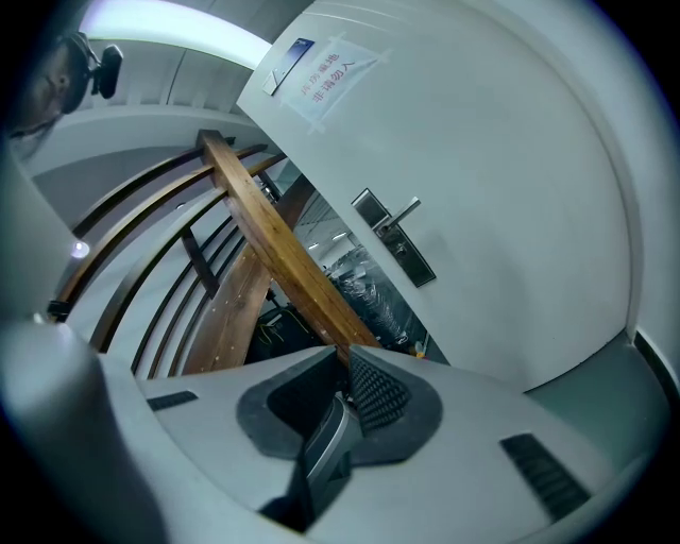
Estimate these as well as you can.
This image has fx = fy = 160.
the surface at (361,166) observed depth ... 16.9 inches
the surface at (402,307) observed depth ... 53.5 inches
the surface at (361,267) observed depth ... 51.3 inches
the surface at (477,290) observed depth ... 15.9 inches
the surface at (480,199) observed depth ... 12.6 inches
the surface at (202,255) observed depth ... 63.5 inches
